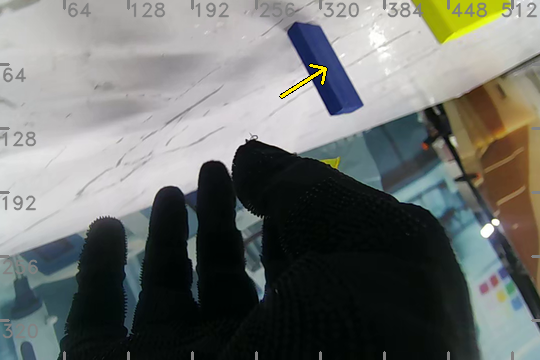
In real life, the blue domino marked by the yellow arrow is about 4.4 cm long.
